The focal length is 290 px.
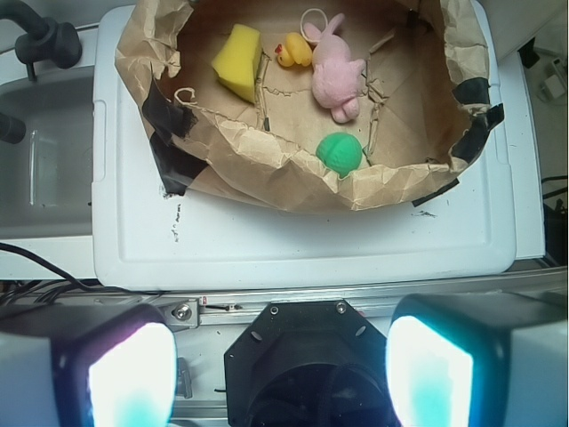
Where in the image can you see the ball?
(339, 153)

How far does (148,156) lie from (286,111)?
14.3 cm

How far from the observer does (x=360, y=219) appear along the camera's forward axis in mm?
279

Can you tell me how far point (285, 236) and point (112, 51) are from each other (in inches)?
10.29

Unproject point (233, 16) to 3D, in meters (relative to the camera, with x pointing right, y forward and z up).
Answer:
(-0.036, 0.277, 0.197)

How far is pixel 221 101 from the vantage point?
282 millimetres

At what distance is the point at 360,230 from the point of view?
27.9cm

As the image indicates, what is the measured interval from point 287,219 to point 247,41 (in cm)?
16.7

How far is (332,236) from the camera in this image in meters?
0.279

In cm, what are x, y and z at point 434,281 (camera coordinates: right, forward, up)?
(15.8, 27.6, -6.1)

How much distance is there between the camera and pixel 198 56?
284 millimetres

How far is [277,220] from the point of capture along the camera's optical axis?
0.281 metres

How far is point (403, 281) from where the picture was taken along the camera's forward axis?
0.278m

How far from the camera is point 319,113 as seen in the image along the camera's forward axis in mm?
282

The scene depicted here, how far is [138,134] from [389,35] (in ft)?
0.869
